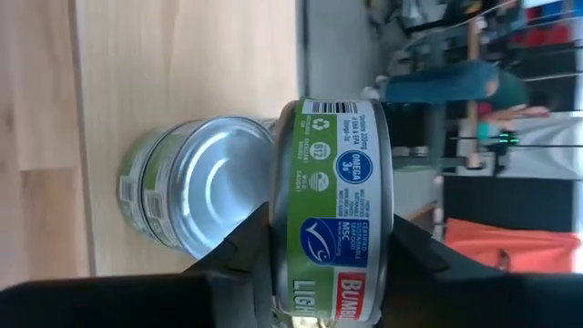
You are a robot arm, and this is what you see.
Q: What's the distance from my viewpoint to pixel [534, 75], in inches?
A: Roughly 117.2 in.
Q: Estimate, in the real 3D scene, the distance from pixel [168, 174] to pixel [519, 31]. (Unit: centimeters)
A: About 415.3 cm, straight-line.
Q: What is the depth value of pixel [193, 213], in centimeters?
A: Depth: 14.6 cm.
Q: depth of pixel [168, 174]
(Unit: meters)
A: Pixel [168, 174] sits about 0.144 m away.
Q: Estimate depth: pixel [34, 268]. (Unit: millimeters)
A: Around 258 mm.
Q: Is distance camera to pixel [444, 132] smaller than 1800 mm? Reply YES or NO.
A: NO
